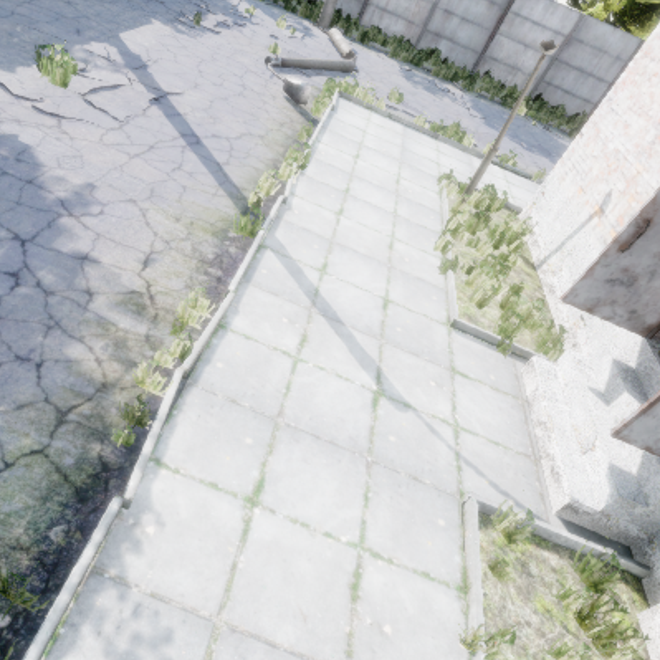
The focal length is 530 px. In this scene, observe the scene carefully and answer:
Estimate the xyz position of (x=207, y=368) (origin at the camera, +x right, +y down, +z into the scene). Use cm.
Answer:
(-130, 40, 542)

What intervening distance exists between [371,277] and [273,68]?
30.4 feet

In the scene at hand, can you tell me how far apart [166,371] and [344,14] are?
81.3 ft

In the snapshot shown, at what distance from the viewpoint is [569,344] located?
28.7 feet

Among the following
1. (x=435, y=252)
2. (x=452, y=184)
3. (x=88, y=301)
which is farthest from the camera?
(x=452, y=184)

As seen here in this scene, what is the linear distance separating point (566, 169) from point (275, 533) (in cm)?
1016

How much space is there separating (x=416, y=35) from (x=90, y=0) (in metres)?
16.5

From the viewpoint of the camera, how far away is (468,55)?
25244 millimetres

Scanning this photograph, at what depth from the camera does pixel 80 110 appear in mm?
8370

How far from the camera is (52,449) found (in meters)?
4.06

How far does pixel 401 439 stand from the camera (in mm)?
5845

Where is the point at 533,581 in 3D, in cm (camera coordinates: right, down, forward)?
(184, 233, 519)

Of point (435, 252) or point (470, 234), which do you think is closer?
point (435, 252)

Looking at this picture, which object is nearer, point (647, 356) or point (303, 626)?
point (303, 626)

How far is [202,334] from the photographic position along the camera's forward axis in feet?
18.2

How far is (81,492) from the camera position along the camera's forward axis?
3.92m

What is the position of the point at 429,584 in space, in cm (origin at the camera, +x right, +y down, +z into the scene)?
(82, 218, 468)

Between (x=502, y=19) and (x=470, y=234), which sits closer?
(x=470, y=234)

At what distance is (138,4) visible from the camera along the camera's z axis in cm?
1425

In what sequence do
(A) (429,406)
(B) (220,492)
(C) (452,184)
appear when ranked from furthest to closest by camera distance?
(C) (452,184)
(A) (429,406)
(B) (220,492)

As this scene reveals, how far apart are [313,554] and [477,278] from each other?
19.4 ft

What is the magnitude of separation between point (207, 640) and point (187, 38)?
47.0ft

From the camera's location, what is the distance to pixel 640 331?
7.22 metres
